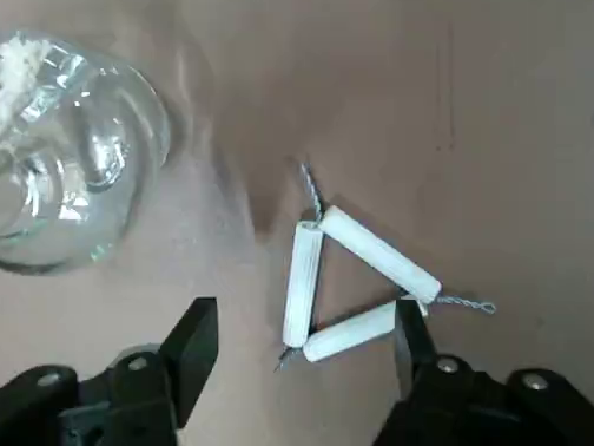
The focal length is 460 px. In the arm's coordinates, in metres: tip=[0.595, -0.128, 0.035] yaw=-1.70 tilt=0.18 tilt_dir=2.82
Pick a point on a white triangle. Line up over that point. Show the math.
White triangle: at (378, 255)
Where the gripper would land: (316, 268)
Gap right in the image ≈ 0.025 m
Gap up in the image ≈ 0.006 m
Image right, in the arm's axes = (cos(yaw), sin(yaw)) = (cos(-1.70), sin(-1.70)) = (-0.129, -0.992)
Image up, in the arm's axes = (-sin(yaw), cos(yaw)) = (0.992, -0.129)
Move = gap right · image right + gap up · image up = 0.025 · (-0.129, -0.992) + 0.006 · (0.992, -0.129) = (0.003, -0.026) m
Goal = tip + move = (0.595, -0.128) + (0.003, -0.026) = (0.598, -0.154) m
Length of the move = √(0.003² + (-0.026)²) = 0.026 m
Lined up before moving (within 0.02 m)? 0.026 ≥ 0.02, so no
